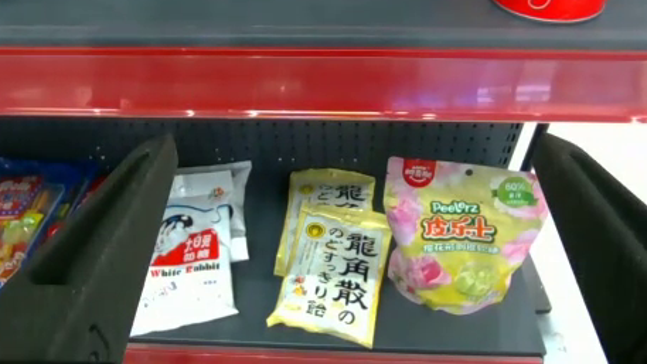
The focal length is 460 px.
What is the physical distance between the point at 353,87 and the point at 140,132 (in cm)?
55.7

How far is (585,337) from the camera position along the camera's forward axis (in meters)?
1.17

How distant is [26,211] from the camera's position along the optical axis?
68.4 centimetres

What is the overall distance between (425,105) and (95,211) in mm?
203

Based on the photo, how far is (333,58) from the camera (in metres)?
0.25

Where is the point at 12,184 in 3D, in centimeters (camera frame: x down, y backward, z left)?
(0.5, -71.4, 48.0)

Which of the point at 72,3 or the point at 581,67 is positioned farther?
the point at 72,3

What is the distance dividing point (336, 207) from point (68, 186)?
419mm

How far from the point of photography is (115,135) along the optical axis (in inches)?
28.65

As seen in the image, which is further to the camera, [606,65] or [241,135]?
[241,135]

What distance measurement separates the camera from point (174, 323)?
587 millimetres

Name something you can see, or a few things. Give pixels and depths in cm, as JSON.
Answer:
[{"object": "yellow packet", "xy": [333, 258], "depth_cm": 63.3}, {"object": "pink-and-green pouch", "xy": [460, 237], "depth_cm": 53.6}, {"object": "white packet", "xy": [194, 251], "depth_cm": 62.4}]

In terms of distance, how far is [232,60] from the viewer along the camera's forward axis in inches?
9.92

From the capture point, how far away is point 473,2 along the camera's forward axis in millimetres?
283

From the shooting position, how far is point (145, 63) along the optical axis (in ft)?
0.83

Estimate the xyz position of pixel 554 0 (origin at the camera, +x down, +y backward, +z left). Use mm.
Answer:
(-100, -256, -128)

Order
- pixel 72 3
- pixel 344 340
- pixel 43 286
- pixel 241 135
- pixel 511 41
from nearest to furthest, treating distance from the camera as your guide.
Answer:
pixel 43 286 < pixel 511 41 < pixel 72 3 < pixel 344 340 < pixel 241 135

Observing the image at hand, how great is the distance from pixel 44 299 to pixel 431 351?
0.57 meters
